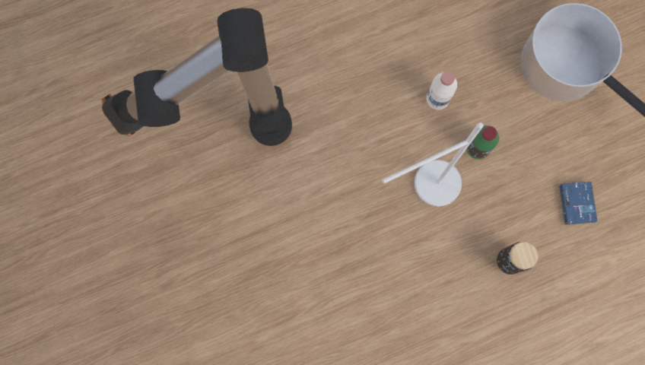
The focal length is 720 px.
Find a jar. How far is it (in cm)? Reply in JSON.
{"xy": [517, 258], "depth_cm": 151.7}
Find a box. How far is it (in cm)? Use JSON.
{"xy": [578, 203], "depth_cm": 164.7}
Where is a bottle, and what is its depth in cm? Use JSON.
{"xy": [483, 143], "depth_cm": 159.4}
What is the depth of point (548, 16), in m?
1.670
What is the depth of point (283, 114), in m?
1.562
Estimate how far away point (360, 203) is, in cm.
167.1
